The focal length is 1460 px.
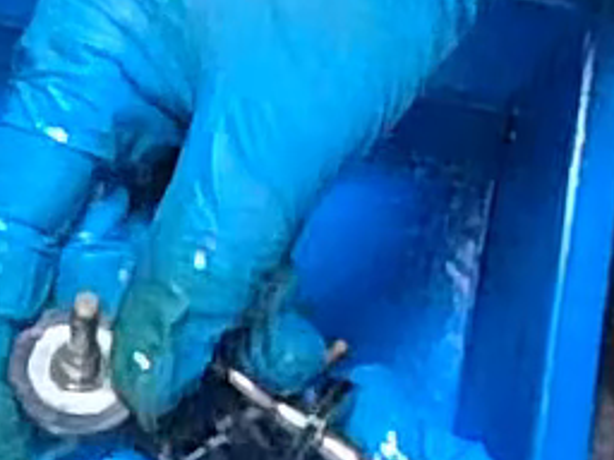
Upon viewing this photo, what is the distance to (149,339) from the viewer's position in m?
0.253

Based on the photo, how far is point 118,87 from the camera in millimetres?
253

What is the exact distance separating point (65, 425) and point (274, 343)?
0.046m

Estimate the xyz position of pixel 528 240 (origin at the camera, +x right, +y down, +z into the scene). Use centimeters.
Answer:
(7.1, 0.3, 47.2)

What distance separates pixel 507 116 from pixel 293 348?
0.213 m

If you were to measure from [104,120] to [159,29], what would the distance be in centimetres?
1.9

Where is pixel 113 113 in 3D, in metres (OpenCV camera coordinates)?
(-0.034, -0.020, 0.254)

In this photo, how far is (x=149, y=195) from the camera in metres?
0.277

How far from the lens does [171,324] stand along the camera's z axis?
0.252 m

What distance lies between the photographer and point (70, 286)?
0.868ft

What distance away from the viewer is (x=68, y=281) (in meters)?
0.265

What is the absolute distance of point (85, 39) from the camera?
0.252 meters

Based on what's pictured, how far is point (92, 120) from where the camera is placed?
0.254m

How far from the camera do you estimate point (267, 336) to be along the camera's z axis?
280 millimetres

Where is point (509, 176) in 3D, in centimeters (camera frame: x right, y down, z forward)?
(6.5, -1.7, 47.3)

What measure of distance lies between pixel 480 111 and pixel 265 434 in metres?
0.214

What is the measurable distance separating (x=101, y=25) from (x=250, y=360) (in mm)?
71
